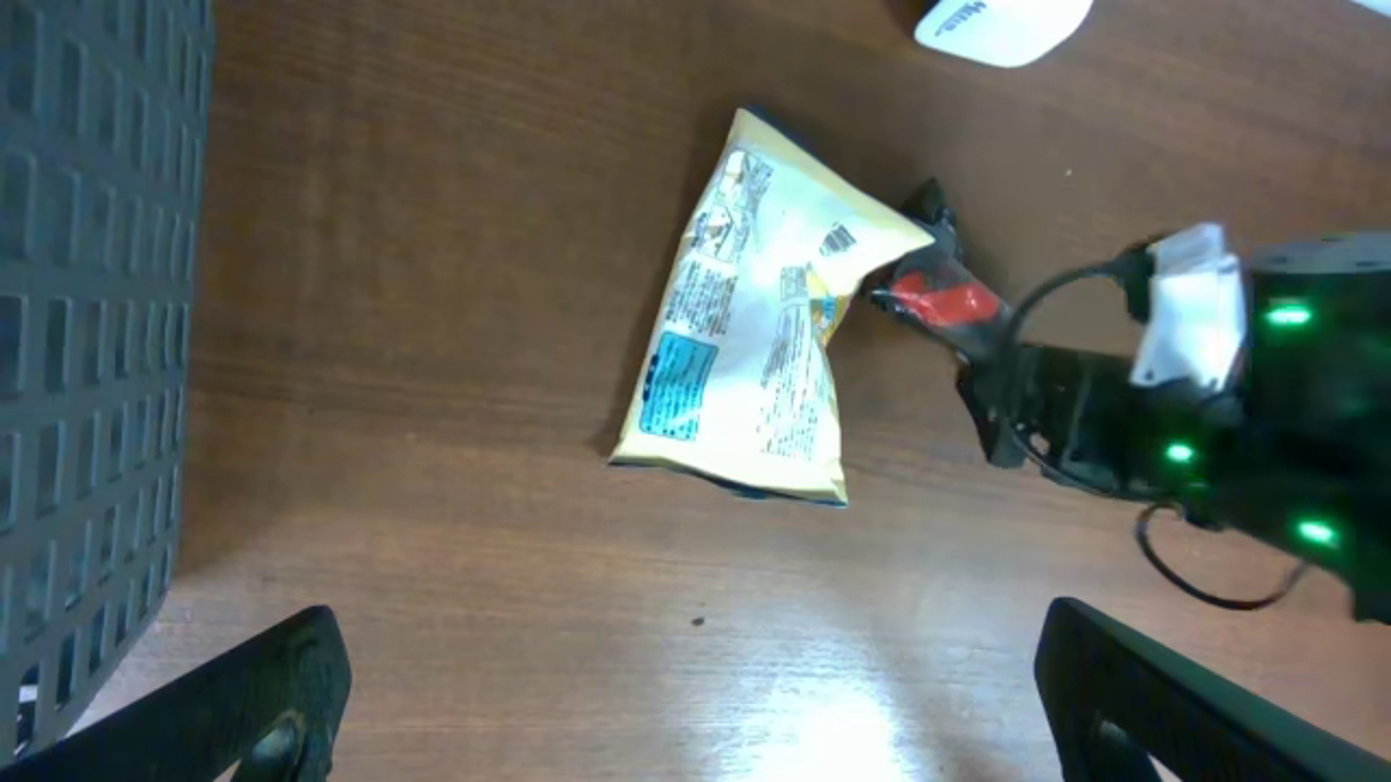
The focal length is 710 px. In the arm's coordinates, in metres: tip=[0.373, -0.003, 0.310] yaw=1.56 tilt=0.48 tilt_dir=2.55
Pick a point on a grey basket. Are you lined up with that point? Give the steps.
Grey basket: pixel (103, 57)
Spot straight below the gripper: (543, 416)
Gap right in the picture ≈ -0.146 m
Gap up in the picture ≈ 0.130 m
Picture right, in the arm's axes = (cos(yaw), sin(yaw)) = (cos(1.56), sin(1.56)) = (0.011, 1.000)
Picture up, in the arm's axes = (-sin(yaw), cos(yaw)) = (-1.000, 0.011)
Move = gap right · picture right + gap up · picture up = -0.146 · (0.011, 1.000) + 0.130 · (-1.000, 0.011) = (-0.132, -0.145) m
Goal = tip + move = (0.373, -0.003) + (-0.132, -0.145) = (0.241, -0.148) m
Distance to move = √((-0.132)² + (-0.145)²) = 0.196 m
Lined up (within 0.02 m)? 0.196 ≥ 0.02, so no
